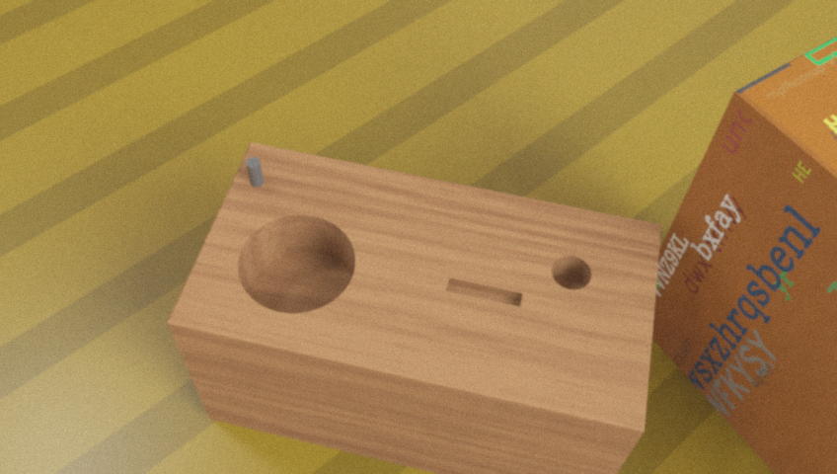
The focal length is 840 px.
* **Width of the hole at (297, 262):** 1.3 inches
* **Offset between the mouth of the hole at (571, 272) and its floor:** 0.4 inches
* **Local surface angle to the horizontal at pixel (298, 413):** 90 deg
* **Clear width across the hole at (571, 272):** 0.4 inches
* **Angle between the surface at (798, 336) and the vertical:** 0 deg
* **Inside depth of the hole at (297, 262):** 0.8 inches
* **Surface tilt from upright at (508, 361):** 90 deg
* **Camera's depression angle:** 55 deg
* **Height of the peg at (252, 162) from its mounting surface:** 0.4 inches
